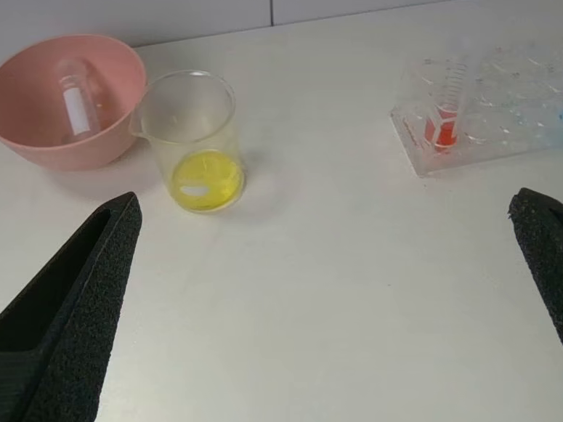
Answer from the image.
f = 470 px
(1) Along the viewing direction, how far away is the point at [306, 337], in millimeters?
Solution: I'd estimate 387 mm.
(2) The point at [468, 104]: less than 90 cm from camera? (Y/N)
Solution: Y
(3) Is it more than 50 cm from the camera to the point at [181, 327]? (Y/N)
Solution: N
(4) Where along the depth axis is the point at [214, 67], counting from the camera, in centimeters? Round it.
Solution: The camera is 55 cm from the point at [214, 67].
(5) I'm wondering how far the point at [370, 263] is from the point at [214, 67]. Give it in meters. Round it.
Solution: It's about 0.30 m.
